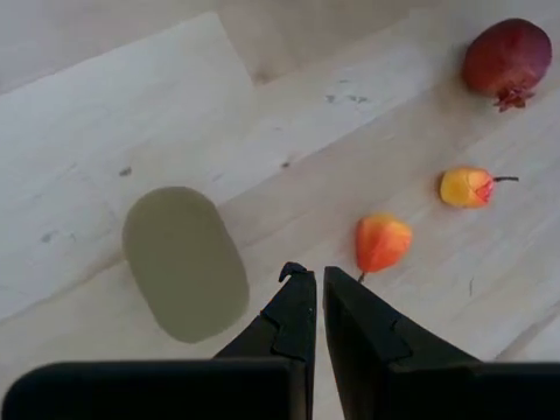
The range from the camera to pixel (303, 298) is 0.083 m.
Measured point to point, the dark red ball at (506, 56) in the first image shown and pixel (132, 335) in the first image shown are 0.259 m apart.
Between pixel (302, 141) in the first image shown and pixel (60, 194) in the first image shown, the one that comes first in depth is pixel (60, 194) in the first image shown.
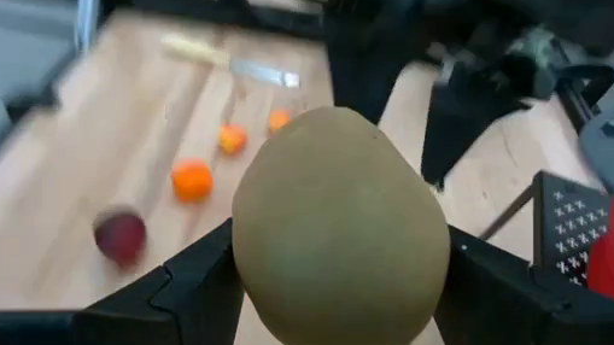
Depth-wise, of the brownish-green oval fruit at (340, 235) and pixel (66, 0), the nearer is the brownish-green oval fruit at (340, 235).
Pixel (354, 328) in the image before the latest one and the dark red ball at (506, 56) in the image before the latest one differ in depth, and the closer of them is pixel (354, 328) in the image before the latest one.
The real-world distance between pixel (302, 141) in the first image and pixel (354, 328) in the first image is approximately 0.156 m.
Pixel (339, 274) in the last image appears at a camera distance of 0.070 m.
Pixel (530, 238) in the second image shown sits 0.444 m from the camera.
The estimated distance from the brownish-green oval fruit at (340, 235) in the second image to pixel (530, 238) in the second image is 0.450 m.
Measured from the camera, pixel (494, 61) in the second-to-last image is 0.224 m away.
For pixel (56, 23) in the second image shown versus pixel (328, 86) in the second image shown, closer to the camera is pixel (328, 86) in the second image shown.
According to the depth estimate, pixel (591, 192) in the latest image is 0.306 m from the camera.
